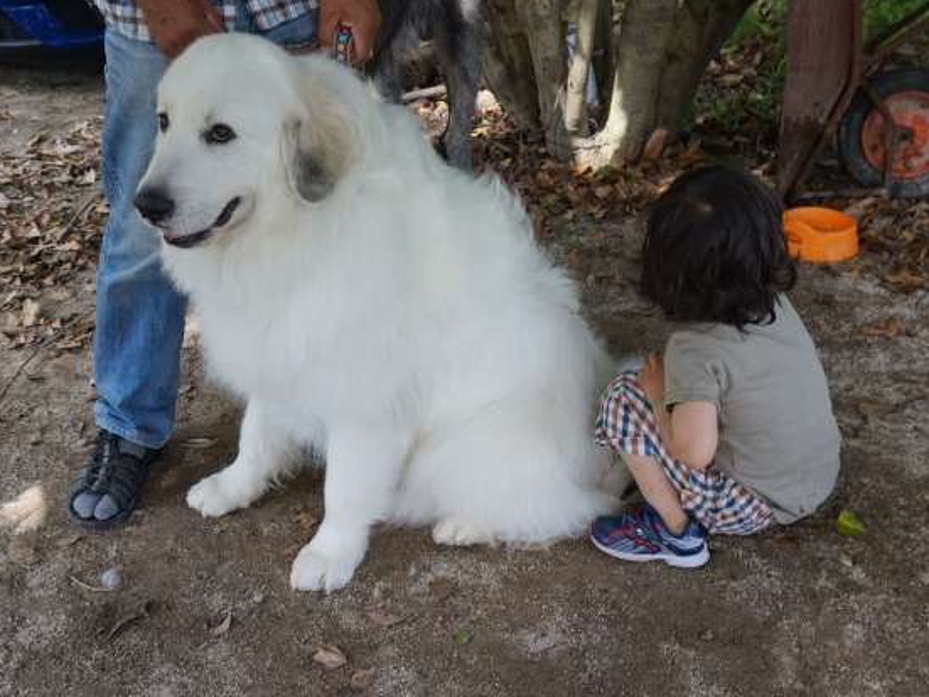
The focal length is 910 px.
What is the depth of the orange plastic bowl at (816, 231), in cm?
385.5
